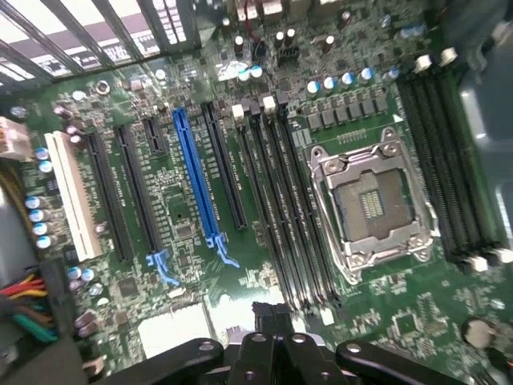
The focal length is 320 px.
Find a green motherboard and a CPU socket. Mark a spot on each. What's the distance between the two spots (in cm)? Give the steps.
Green motherboard: pixel (409, 301), depth ≈ 23.2 cm
CPU socket: pixel (378, 218), depth ≈ 22.9 cm
Difference across the image ≈ 6.6 cm
Depth difference = 23.2 − 22.9 = 0.3 cm
Straight-line distance = √(difference across the image² + depth difference²) = √(6.6² + 0.3²) = 6.6 cm
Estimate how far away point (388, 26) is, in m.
0.236
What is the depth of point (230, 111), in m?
0.225
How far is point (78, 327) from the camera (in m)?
0.207
